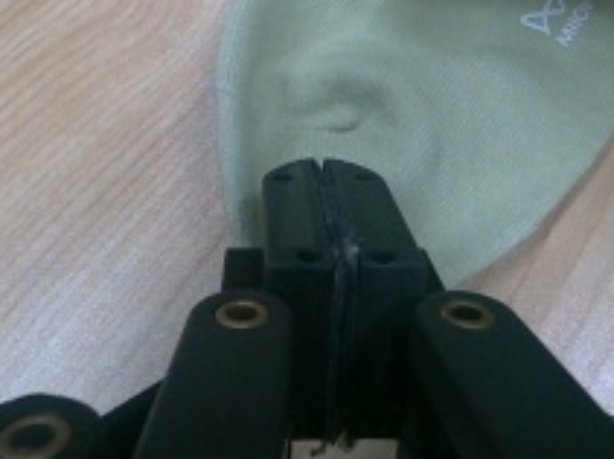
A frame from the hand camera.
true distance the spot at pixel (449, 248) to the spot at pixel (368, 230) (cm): 2.2
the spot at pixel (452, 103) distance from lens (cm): 10.3
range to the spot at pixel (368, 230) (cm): 8.0
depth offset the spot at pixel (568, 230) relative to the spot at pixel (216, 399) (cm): 5.6
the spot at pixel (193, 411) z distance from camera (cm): 5.7
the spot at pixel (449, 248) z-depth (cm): 9.7
